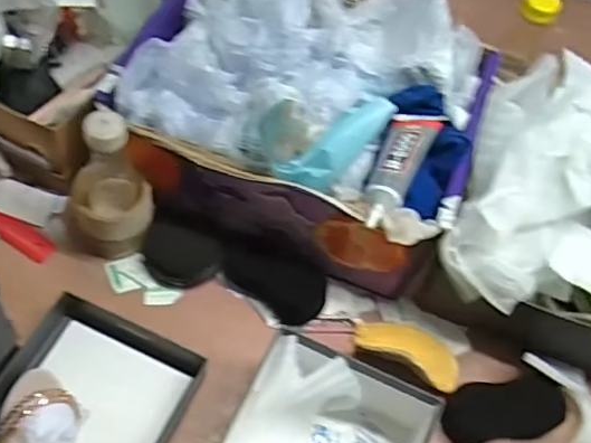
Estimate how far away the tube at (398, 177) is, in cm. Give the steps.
Edges: (425, 116), (366, 226)
Physical span ≈ 13.2 cm
Span in the image = √((425 - 366)² + (226 - 116)²) = 125 px
Focal length ≈ 630 px
Distance from the camera = focal length · physical span / span in the image = 630 · 13.2 / 125 = 66.5 cm
